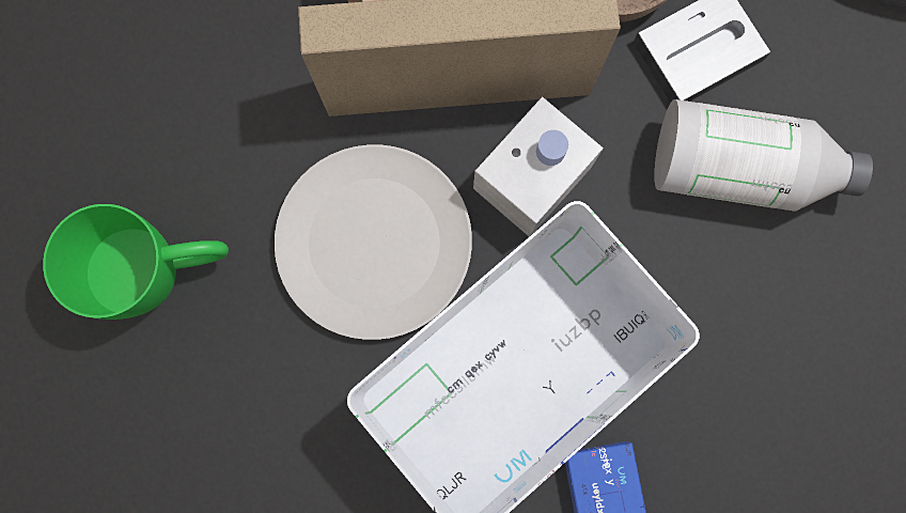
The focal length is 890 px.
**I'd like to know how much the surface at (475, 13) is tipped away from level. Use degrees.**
0

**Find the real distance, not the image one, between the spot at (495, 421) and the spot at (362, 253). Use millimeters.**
152

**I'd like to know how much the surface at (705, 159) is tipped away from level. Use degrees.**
28

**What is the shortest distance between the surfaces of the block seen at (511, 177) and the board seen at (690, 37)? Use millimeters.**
77

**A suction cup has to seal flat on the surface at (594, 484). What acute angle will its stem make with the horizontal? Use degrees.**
90

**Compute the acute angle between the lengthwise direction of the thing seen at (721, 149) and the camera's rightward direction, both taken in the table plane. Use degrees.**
9

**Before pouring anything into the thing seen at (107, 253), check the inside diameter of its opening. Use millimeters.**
73

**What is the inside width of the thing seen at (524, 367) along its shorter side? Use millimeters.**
114

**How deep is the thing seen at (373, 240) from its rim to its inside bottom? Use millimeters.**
9

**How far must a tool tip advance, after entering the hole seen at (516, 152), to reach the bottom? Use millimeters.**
12

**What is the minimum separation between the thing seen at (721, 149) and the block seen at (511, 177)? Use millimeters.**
46

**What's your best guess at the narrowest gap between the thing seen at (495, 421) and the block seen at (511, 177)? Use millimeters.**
6

